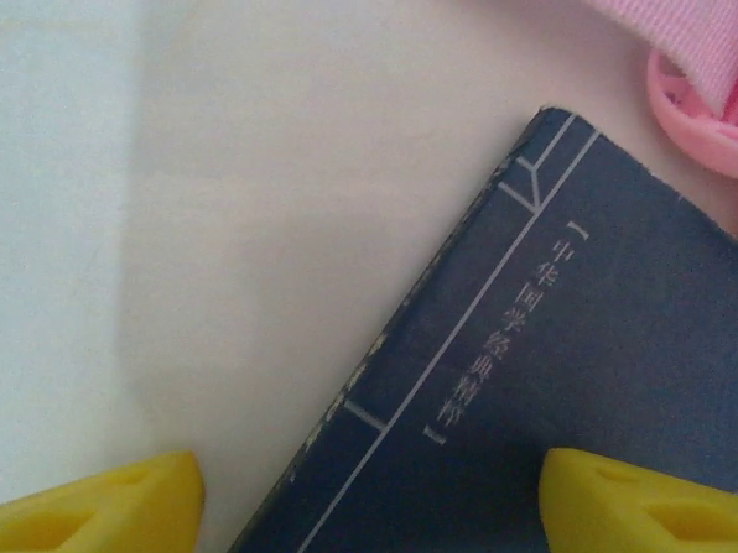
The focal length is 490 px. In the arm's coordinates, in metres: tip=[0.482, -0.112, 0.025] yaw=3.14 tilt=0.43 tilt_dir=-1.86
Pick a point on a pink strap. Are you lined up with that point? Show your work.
Pink strap: at (694, 62)
Spot straight below the gripper: (369, 477)
Offset right in the image ≈ 0.063 m
Offset up in the image ≈ 0.077 m
Image right, in the arm's axes = (cos(yaw), sin(yaw)) = (cos(3.14), sin(3.14)) = (-1.000, 0.002)
Image up, in the arm's axes = (-sin(yaw), cos(yaw)) = (-0.002, -1.000)
Move = offset right × image right + offset up × image up = 0.063 × (-1.000, 0.002) + 0.077 × (-0.002, -1.000) = (-0.063, -0.077) m
Goal = tip + move = (0.482, -0.112) + (-0.063, -0.077) = (0.419, -0.189) m
Length of the move = √((-0.063)² + (-0.077)²) = 0.099 m
Lined up (within 0.02 m)? 0.099 ≥ 0.02, so no
